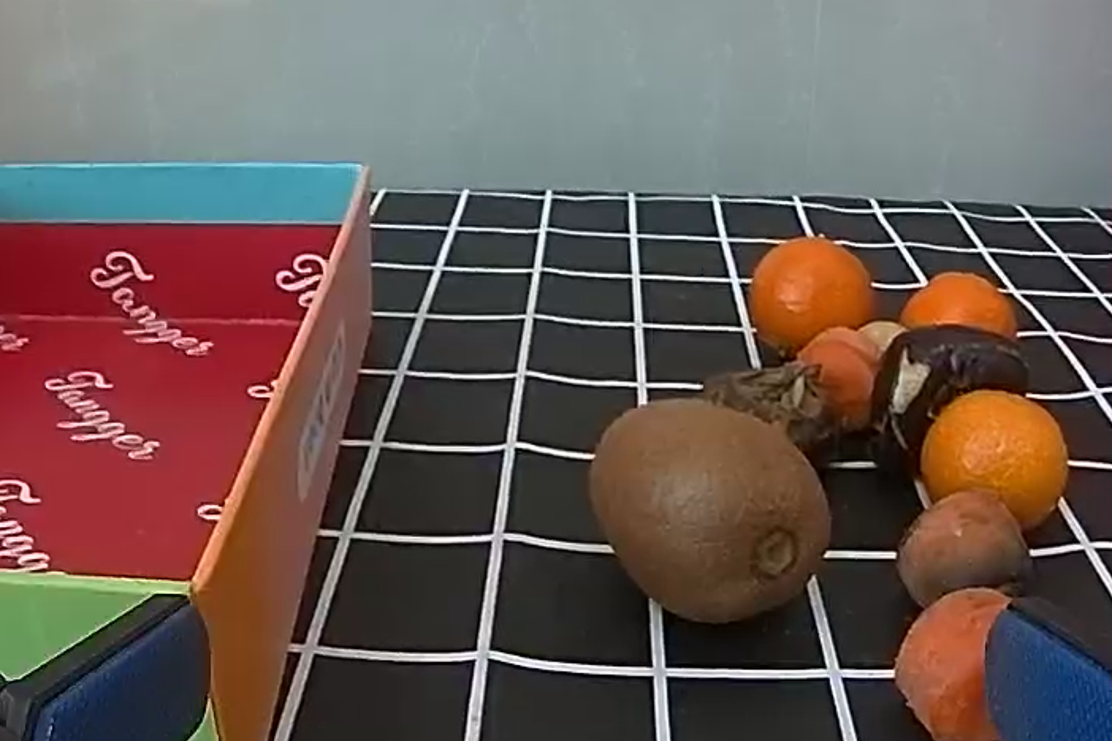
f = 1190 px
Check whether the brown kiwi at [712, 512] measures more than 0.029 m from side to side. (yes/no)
yes
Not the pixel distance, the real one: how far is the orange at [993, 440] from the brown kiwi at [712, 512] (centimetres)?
9.0 cm
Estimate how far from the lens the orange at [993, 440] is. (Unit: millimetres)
293 mm
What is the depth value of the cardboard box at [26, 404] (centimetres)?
34.3 cm
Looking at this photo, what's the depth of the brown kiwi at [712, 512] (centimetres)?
24.9 cm
